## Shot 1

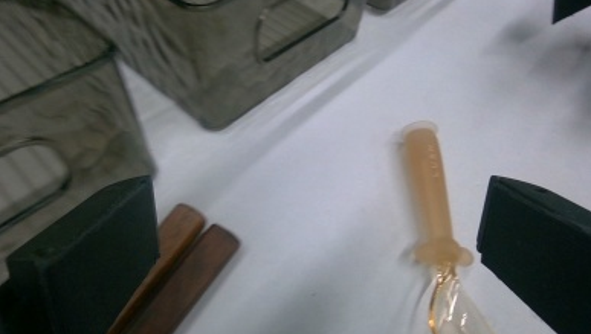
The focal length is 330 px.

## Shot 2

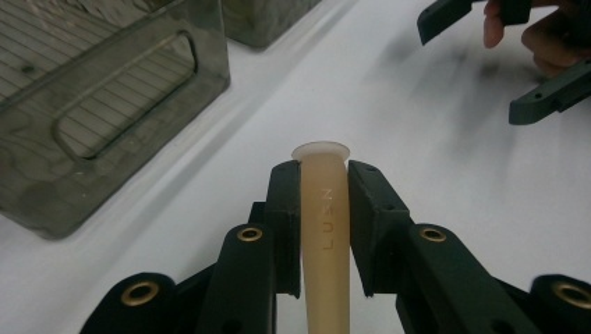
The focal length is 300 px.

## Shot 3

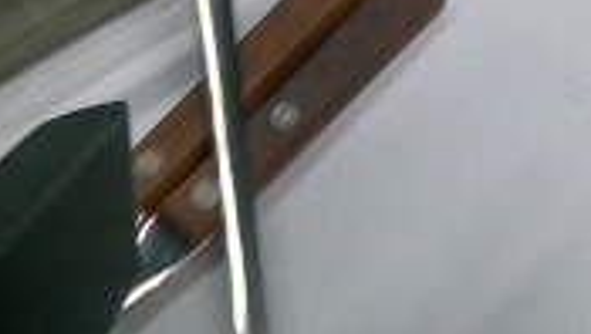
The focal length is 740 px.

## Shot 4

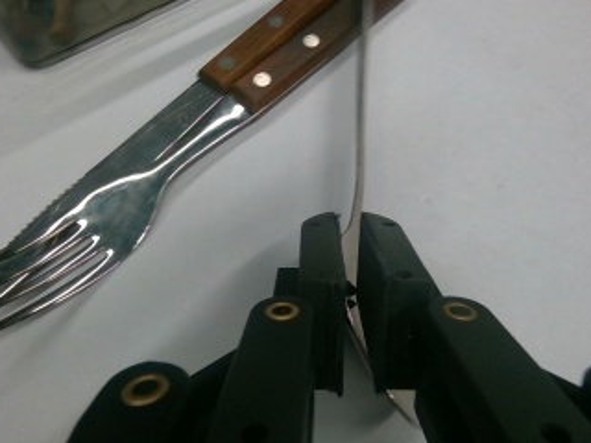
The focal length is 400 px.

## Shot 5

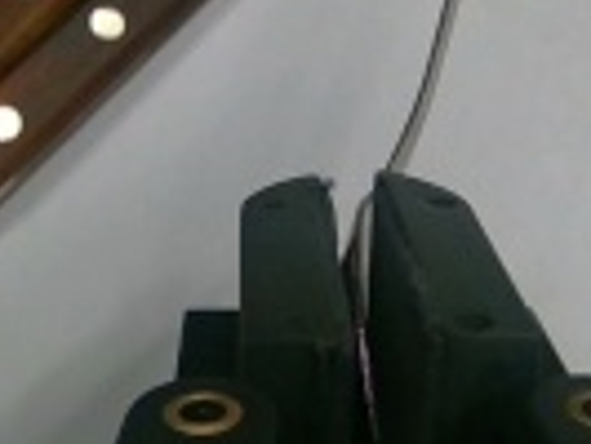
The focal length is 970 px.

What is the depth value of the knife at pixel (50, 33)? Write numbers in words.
seventeen centimetres
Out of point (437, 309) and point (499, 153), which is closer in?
point (437, 309)
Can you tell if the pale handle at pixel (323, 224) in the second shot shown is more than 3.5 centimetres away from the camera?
yes
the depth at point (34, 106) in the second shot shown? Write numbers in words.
eleven centimetres
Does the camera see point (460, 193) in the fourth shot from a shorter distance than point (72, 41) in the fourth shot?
yes
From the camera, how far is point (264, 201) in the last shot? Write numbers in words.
eleven centimetres
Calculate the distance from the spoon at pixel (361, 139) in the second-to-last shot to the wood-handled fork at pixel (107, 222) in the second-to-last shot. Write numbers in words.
nine centimetres
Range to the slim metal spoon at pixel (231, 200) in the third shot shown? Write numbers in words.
sixteen centimetres
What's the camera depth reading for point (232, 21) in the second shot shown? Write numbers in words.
twenty-four centimetres
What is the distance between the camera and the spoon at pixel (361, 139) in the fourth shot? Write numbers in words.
fourteen centimetres
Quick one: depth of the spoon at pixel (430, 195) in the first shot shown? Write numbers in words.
seventeen centimetres
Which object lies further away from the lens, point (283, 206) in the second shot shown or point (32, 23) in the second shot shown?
point (32, 23) in the second shot shown
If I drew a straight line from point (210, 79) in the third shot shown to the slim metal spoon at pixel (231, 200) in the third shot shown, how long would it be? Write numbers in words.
three centimetres
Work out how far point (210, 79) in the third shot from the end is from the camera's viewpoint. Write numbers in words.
eighteen centimetres
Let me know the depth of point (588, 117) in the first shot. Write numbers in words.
twenty-four centimetres
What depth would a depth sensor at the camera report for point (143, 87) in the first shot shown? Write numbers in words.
twenty-one centimetres
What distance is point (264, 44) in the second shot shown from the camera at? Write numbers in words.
twenty-five centimetres
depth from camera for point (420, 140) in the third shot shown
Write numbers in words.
eighteen centimetres
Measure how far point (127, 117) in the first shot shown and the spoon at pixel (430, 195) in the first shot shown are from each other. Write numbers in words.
fifteen centimetres
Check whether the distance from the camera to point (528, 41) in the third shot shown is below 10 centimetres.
no
